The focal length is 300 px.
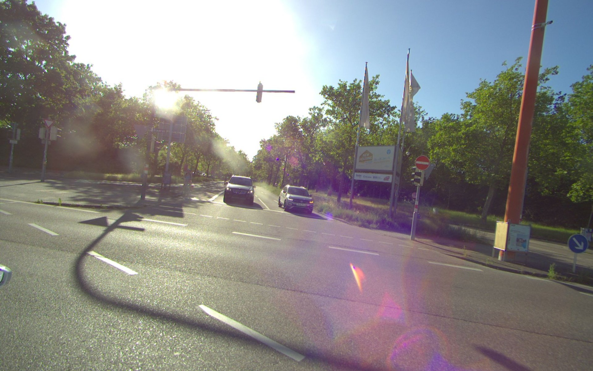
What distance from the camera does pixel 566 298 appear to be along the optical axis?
646 centimetres

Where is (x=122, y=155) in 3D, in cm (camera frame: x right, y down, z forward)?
(-2498, -532, 4347)

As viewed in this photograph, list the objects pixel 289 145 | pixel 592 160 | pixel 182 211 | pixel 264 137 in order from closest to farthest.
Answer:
pixel 182 211 < pixel 592 160 < pixel 289 145 < pixel 264 137

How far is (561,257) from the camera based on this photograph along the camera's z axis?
13.7 metres

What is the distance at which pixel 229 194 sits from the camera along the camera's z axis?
1915 centimetres

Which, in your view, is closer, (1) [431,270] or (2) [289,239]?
(1) [431,270]

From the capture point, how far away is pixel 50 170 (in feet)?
88.3

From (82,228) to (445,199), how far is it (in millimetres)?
60496

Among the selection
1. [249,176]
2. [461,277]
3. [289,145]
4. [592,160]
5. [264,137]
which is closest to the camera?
[461,277]

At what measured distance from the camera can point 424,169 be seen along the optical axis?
12.9 metres

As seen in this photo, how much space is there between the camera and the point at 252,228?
410 inches

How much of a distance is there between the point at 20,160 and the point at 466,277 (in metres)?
34.9

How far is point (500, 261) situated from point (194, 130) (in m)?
33.0

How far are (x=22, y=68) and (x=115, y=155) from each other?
1774 centimetres

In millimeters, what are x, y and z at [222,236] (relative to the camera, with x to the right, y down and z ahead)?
(-2056, 1107, 8311)

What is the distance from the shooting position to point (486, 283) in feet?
22.8

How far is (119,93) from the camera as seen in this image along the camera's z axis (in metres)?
41.4

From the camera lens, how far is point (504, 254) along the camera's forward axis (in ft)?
34.3

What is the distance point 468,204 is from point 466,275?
50.3 metres

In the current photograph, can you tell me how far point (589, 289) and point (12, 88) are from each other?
133ft

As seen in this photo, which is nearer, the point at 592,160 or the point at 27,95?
the point at 27,95

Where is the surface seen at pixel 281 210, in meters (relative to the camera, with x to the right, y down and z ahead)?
(-0.99, 0.98, 18.70)
